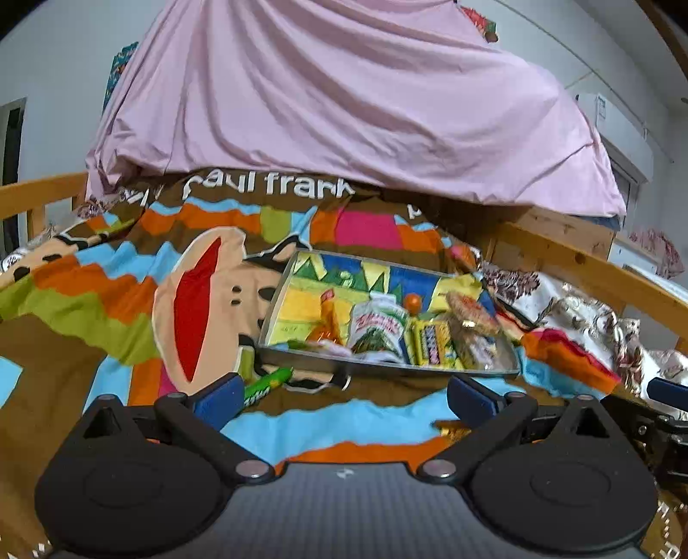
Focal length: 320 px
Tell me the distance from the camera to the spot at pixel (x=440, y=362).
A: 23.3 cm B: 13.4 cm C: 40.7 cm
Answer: C
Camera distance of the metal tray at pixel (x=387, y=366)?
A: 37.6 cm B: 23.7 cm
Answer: A
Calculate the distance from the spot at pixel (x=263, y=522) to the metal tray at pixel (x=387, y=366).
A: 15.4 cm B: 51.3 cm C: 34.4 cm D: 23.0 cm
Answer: C
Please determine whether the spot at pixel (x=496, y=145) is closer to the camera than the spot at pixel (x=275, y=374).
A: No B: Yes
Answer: A
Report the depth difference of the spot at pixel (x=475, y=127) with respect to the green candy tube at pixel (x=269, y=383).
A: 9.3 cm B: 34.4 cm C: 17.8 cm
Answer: B
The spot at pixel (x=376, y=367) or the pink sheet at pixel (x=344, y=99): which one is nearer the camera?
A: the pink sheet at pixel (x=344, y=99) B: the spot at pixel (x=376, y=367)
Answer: B
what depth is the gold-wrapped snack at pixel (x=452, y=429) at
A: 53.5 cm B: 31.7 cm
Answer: B
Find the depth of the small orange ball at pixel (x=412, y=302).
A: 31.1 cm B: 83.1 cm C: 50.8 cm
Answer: C
